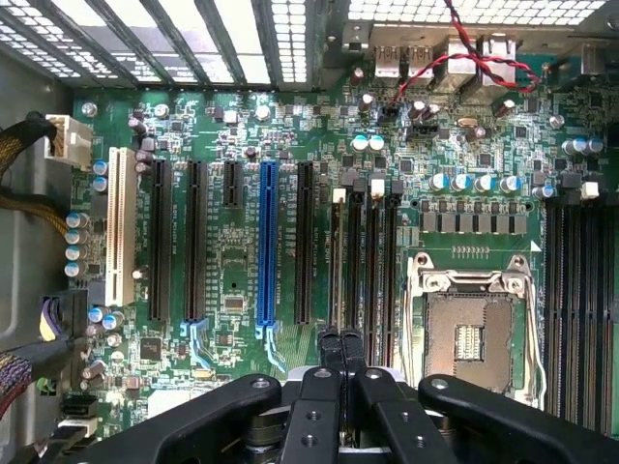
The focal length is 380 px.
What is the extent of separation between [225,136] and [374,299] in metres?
0.125

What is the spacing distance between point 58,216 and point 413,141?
0.203m

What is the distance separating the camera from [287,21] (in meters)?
0.147

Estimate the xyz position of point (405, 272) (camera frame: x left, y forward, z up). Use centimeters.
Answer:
(-5.5, 21.7, -2.0)

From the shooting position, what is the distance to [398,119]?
0.218 metres

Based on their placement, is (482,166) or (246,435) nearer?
(246,435)

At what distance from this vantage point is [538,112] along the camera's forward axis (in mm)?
219

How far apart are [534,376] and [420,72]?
7.08 inches

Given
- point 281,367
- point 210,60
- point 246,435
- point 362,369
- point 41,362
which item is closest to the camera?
point 246,435

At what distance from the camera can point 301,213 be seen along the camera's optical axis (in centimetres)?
20.8

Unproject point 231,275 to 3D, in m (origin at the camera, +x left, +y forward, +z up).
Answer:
(0.044, 0.218, -0.023)

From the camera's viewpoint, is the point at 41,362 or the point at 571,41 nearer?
the point at 41,362

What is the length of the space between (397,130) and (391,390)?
6.17 inches

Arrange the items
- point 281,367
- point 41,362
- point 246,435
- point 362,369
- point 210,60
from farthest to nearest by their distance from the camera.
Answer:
point 281,367
point 210,60
point 41,362
point 362,369
point 246,435

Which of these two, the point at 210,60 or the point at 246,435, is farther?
the point at 210,60

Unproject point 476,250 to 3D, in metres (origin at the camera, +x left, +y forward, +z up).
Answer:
(-0.096, 0.217, -0.008)

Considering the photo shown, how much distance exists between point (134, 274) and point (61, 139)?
7.7 centimetres

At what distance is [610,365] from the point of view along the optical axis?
8.42 inches

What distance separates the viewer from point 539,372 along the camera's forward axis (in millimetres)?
216

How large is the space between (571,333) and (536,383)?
3.5cm

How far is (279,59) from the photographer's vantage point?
180mm

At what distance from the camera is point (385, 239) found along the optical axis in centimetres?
21.5

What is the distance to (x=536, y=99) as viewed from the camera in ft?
0.714
